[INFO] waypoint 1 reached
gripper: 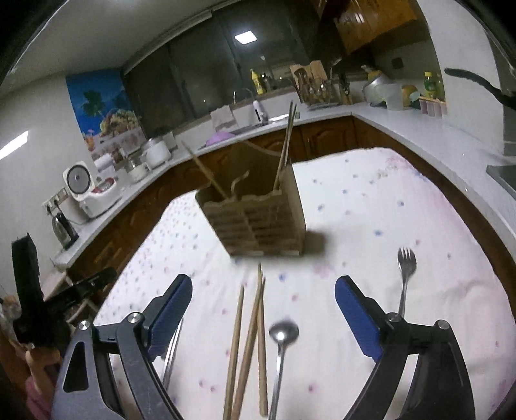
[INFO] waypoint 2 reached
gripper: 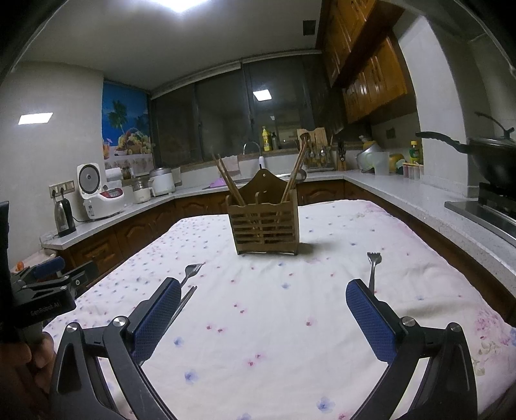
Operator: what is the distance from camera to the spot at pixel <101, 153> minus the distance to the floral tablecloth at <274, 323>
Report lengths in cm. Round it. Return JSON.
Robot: {"estimate_cm": 107}
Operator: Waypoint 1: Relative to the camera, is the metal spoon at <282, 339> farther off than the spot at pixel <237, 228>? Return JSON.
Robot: {"estimate": false}
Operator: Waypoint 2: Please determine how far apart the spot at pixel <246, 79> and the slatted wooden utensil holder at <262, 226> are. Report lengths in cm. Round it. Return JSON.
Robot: {"estimate_cm": 222}
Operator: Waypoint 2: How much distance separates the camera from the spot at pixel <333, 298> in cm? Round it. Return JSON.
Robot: {"estimate_cm": 27}
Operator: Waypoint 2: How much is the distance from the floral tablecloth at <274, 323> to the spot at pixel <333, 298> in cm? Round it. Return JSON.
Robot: {"estimate_cm": 10}
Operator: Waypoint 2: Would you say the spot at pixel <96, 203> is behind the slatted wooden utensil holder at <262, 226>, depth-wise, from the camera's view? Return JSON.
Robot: {"estimate": true}
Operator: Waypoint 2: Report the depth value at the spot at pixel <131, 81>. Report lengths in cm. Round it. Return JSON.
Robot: {"estimate_cm": 153}
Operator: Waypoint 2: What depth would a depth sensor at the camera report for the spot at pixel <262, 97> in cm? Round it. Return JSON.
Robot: {"estimate_cm": 194}
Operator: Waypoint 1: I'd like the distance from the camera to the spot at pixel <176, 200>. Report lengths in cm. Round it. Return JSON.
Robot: {"estimate_cm": 74}
